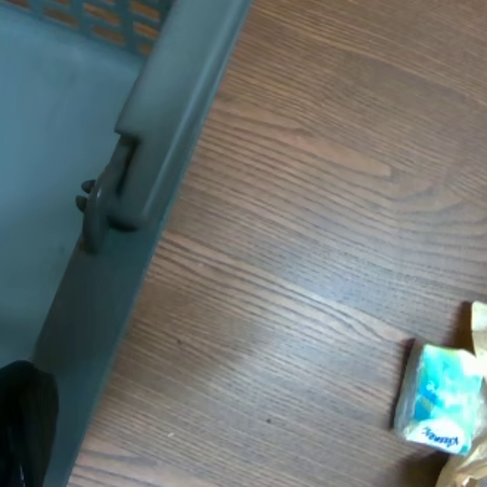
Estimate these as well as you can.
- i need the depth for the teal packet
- 0.350 meters
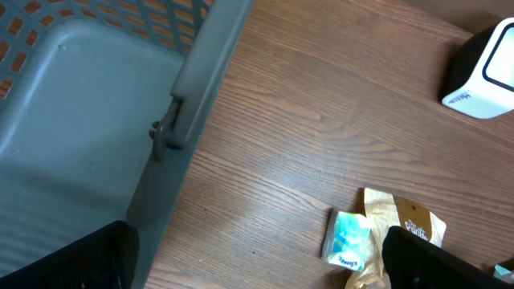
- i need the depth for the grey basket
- 0.350 meters
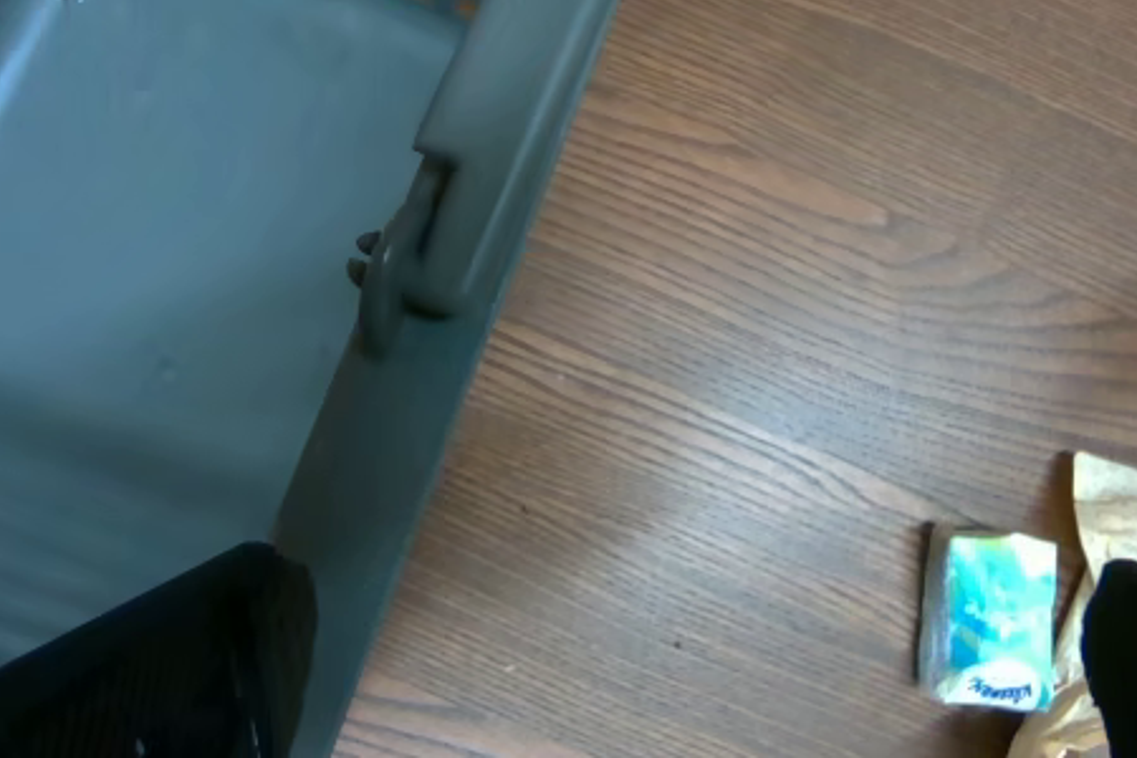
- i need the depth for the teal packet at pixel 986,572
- 0.355 meters
